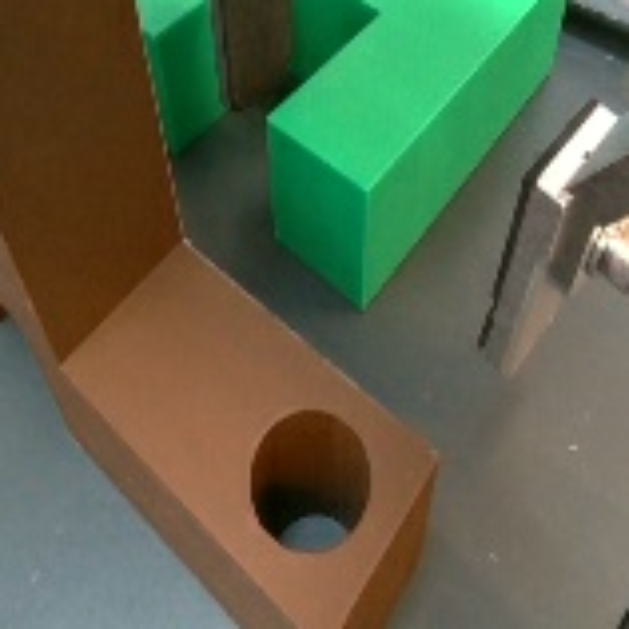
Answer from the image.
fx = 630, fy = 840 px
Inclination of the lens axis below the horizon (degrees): 51
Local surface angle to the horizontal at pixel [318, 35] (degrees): 89
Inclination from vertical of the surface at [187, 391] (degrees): 89
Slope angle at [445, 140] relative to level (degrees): 90
